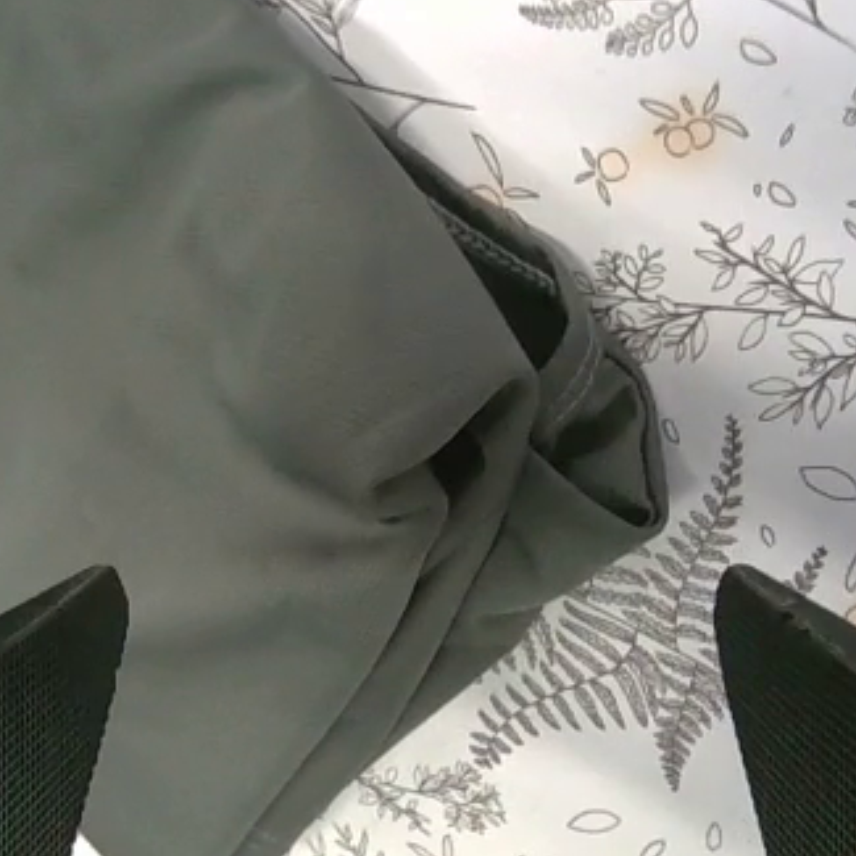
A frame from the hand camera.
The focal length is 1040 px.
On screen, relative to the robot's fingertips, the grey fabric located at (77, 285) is higher.
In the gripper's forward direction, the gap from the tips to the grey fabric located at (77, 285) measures 9.5cm.
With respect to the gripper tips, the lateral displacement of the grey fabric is 7.7cm to the left.
